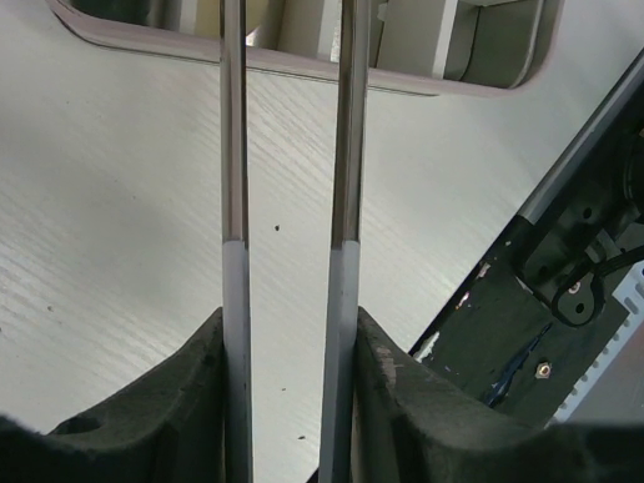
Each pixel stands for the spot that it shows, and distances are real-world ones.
Input: Tell me the distance between the spot at pixel (488, 251) and the spot at pixel (150, 381).
Output: 0.237 m
Input: Say whether the spot at pixel (150, 381) sits closer to the lens than the spot at pixel (159, 307) does. Write 1 for yes and 0 for no.
Output: 1
Input: Can you tell how far the spot at pixel (577, 418) is from the camera?
Output: The camera is 0.353 m from the spot at pixel (577, 418).
Input: From the camera's point of view, which is nearer: the spot at pixel (463, 54) or the spot at pixel (488, 251)?
Output: The spot at pixel (463, 54).
